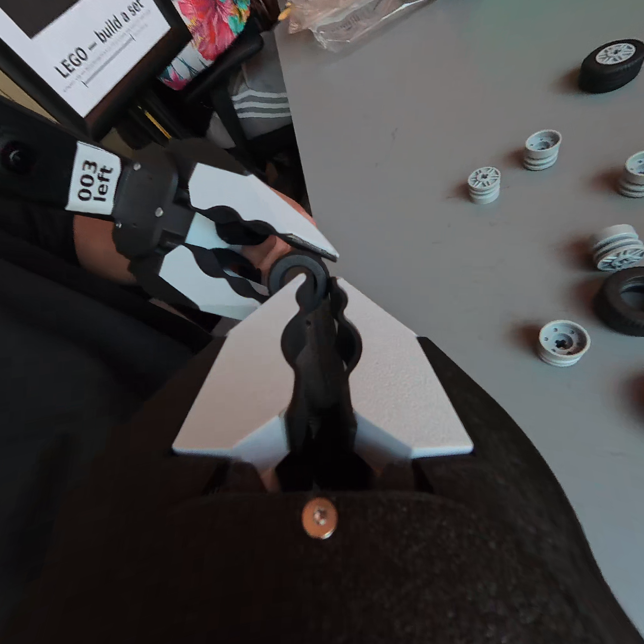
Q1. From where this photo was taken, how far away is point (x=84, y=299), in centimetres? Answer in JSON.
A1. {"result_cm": 27.2}

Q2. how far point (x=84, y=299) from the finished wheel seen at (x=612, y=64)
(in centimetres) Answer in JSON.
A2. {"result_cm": 42.4}

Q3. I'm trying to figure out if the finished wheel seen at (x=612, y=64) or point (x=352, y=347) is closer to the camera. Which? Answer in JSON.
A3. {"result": "point (x=352, y=347)"}

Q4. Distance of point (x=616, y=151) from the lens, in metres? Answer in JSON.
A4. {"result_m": 0.168}

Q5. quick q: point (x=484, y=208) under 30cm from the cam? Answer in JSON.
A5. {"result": true}

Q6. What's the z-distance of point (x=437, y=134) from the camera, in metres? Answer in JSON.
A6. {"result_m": 0.232}

